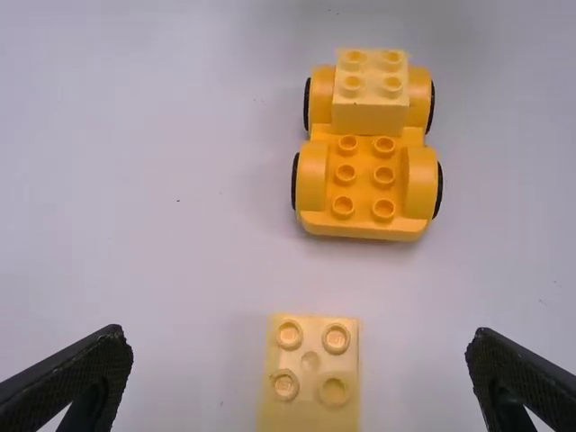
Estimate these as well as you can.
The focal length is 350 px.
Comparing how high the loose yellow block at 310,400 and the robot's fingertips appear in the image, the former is lower.
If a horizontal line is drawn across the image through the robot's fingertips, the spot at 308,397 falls below it.
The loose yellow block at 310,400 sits 29 millimeters from the gripper's fingertips.
